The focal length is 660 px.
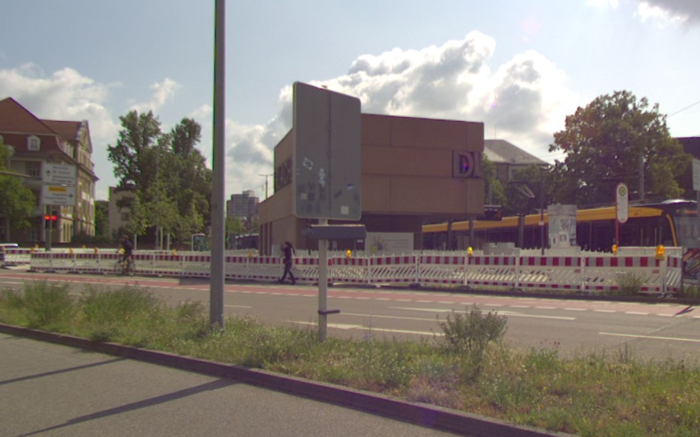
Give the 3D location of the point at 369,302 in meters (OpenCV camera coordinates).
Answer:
(0.55, 2.17, 17.55)

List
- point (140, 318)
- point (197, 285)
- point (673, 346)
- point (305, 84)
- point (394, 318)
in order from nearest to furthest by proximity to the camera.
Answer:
1. point (305, 84)
2. point (673, 346)
3. point (140, 318)
4. point (394, 318)
5. point (197, 285)

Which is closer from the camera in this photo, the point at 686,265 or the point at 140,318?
the point at 140,318

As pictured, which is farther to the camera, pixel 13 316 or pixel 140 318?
pixel 13 316

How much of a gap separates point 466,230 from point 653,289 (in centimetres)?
2920

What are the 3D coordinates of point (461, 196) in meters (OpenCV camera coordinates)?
(5.70, -1.10, 33.27)

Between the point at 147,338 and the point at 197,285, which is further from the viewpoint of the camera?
the point at 197,285

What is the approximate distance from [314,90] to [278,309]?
9026 millimetres

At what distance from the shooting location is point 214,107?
32.8 feet

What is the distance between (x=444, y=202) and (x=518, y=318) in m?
20.3

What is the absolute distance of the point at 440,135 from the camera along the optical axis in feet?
109

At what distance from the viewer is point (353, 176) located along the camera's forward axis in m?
8.72

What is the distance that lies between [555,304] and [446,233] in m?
33.1

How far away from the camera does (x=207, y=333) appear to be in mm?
9901

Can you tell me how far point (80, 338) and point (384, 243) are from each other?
2380 cm

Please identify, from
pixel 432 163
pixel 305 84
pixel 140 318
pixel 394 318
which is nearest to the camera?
pixel 305 84

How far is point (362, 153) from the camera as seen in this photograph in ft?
29.3

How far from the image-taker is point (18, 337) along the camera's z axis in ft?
37.3

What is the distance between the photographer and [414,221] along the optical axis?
3685 cm

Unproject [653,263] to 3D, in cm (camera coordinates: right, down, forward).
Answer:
(770, 109, 1605)

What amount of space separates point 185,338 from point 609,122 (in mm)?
74419

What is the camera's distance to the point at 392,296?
1952cm

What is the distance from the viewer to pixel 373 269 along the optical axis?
2375 centimetres
